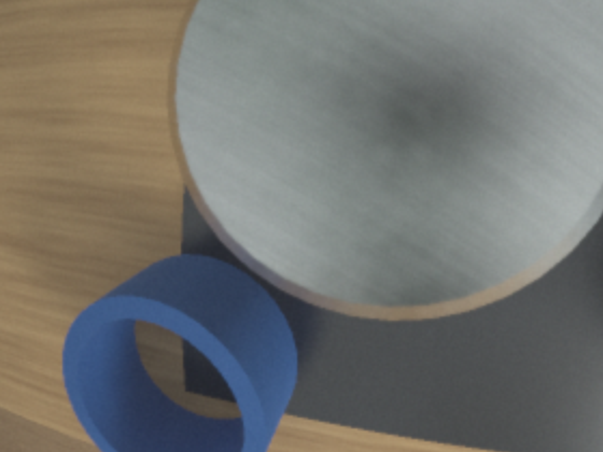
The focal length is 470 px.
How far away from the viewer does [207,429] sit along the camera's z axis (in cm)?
21.4

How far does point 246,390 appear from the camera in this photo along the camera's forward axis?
15.5 cm

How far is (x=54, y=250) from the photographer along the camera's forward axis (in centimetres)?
22.6

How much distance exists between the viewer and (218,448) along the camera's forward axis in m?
0.20

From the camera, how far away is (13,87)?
21.2 centimetres

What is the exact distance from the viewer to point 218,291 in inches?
6.95

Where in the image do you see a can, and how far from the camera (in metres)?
[403,93], 0.063 metres

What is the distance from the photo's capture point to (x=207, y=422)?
21.9 cm

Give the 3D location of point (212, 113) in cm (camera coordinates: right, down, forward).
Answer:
(-1.4, -1.7, 7.1)

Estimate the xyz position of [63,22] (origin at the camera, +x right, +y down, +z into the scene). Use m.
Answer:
(-0.117, -0.100, 0.198)

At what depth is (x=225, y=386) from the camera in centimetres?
21.6
